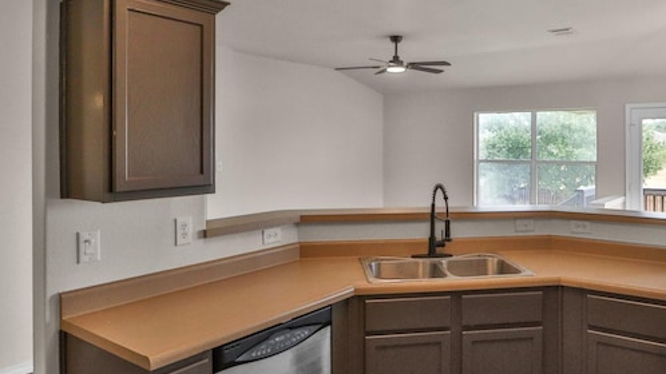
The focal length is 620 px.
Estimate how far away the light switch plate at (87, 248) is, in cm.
212.3
